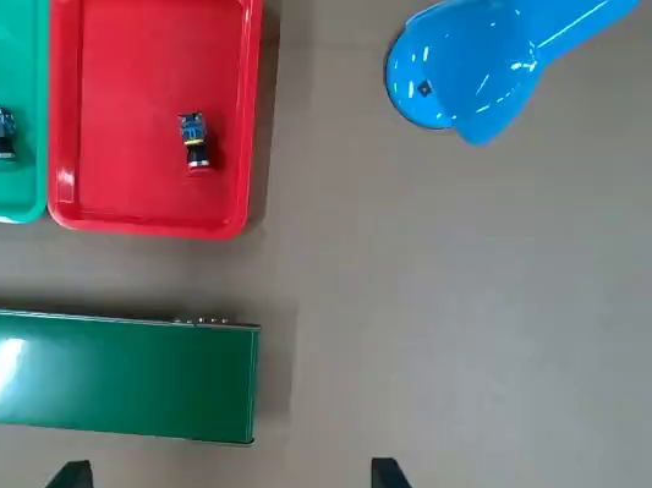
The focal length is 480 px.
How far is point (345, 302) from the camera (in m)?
0.66
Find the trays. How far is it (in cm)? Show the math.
Pixel: (236, 147)
Edges: (49, 115), (254, 120)
Span in the image = sqrt((254 - 49)^2 + (120 - 115)^2) = 205 px
Actual span: about 26.3 cm
Depth = focal length * actual span / span in the image = 480 * 26.3 / 205 = 61.6 cm
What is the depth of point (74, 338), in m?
0.60
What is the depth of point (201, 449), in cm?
69.4
